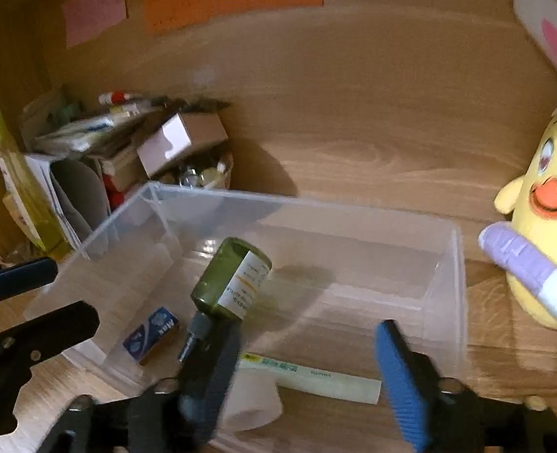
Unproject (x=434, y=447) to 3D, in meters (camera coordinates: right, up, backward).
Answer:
(0.038, -0.055, -0.053)

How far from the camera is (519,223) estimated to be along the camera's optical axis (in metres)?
0.172

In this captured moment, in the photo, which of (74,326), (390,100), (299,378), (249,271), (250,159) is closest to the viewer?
(74,326)

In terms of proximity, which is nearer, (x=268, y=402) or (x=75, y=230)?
(x=268, y=402)

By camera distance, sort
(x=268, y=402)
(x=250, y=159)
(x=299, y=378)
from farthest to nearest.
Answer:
(x=250, y=159) > (x=299, y=378) > (x=268, y=402)

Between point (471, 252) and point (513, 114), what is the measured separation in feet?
0.460

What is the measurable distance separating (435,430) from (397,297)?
0.564 ft

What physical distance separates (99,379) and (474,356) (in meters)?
0.288

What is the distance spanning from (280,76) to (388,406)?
0.294m

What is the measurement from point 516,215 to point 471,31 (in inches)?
6.32

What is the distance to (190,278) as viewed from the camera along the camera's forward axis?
26.8 centimetres

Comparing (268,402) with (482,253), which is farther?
(482,253)

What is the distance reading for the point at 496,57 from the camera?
0.181 meters

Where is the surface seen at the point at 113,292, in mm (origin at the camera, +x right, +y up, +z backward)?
(-140, -52, -225)

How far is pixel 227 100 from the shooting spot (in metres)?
0.311

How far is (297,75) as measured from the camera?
269mm

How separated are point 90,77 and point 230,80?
0.243m

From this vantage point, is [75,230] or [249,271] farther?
[75,230]

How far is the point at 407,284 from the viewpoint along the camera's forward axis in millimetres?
216

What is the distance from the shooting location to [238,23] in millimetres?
253

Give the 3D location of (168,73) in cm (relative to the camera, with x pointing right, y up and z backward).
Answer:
(-13.3, 18.2, -31.3)

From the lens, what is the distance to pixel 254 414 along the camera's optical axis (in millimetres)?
136

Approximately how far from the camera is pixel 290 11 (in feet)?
0.754
